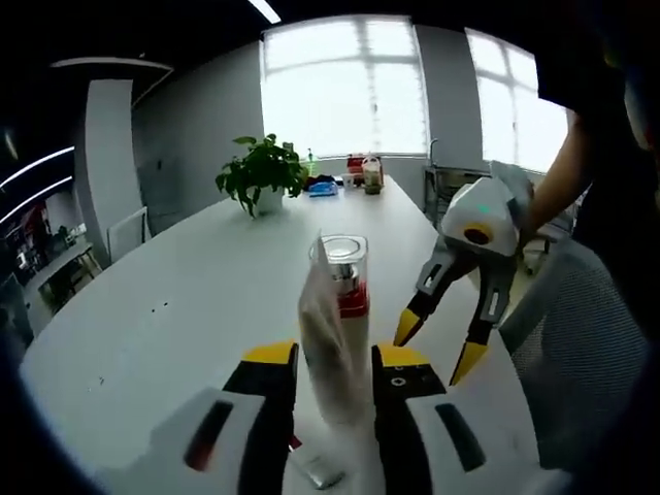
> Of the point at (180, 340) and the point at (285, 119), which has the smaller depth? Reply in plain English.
Looks like the point at (180, 340).
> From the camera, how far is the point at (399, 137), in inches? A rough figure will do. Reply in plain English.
80 inches, roughly.
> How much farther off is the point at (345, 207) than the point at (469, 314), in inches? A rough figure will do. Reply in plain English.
23 inches more distance.
